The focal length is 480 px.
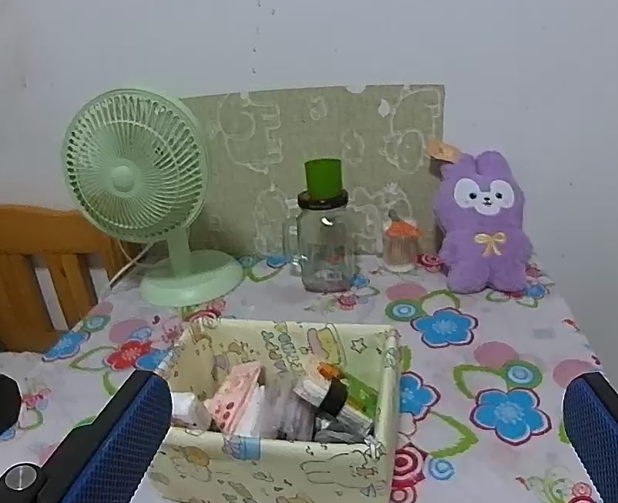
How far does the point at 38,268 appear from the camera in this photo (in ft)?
3.06

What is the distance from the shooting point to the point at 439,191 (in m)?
0.70

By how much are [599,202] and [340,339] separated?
580 millimetres

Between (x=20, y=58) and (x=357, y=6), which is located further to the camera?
(x=20, y=58)

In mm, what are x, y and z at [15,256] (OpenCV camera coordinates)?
(-655, 15, 910)

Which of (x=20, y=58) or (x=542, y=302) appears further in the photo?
(x=20, y=58)

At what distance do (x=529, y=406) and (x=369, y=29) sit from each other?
575 millimetres

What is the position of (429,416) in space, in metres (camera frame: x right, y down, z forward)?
(0.115, 0.163, 0.434)

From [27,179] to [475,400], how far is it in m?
0.92

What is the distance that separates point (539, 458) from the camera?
35.9cm

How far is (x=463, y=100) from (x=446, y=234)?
217mm

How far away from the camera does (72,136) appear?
0.57 m

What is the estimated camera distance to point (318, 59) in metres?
0.70

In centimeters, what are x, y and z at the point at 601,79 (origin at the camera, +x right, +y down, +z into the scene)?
(47.3, -28.4, 63.5)

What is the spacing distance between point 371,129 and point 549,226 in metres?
0.35

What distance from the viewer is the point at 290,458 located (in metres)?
0.30

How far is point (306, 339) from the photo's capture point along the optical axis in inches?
17.16

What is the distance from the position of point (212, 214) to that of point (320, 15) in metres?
0.39

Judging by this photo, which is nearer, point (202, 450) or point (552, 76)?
point (202, 450)

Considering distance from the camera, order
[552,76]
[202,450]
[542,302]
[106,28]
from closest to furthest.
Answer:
[202,450] → [542,302] → [552,76] → [106,28]

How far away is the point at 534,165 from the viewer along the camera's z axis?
713mm

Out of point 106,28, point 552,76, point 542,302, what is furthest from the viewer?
point 106,28

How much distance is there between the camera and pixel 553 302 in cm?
59.9
